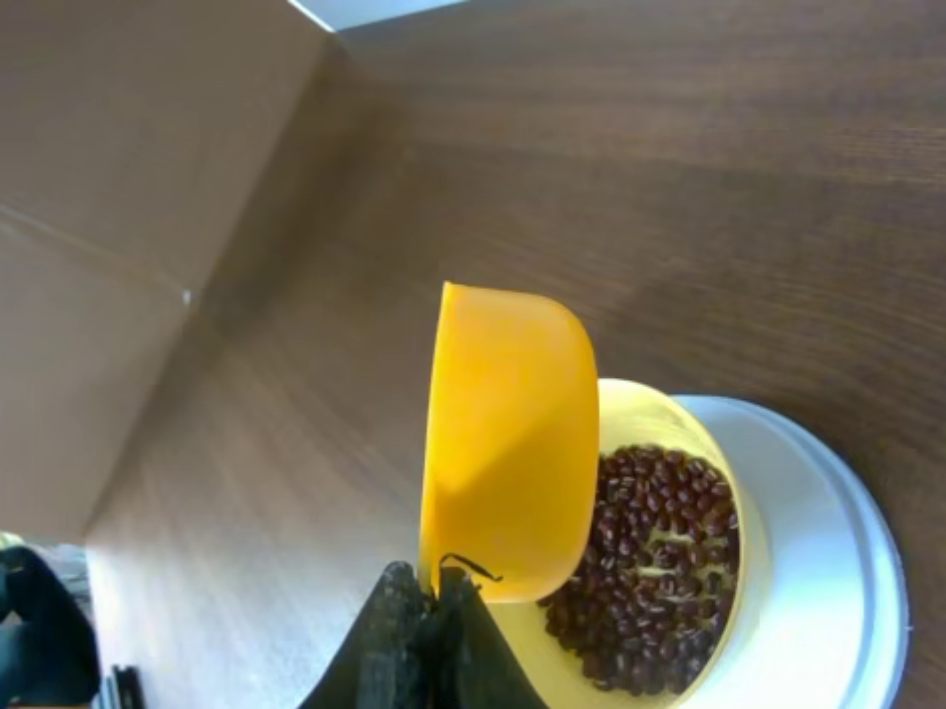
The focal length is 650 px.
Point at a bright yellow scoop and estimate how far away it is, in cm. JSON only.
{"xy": [512, 437], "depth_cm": 10.8}
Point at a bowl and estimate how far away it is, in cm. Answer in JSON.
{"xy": [642, 417], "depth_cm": 24.3}
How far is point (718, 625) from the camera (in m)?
0.216
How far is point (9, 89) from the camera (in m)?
0.746
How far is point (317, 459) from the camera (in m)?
0.530
